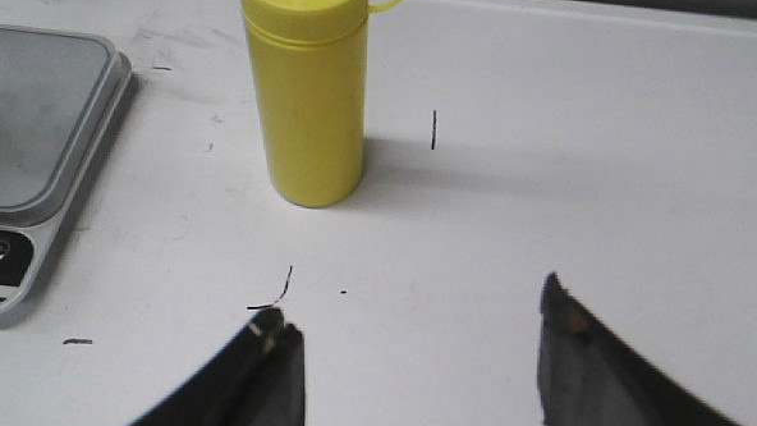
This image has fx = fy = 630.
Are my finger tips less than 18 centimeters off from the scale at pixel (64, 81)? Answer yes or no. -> No.
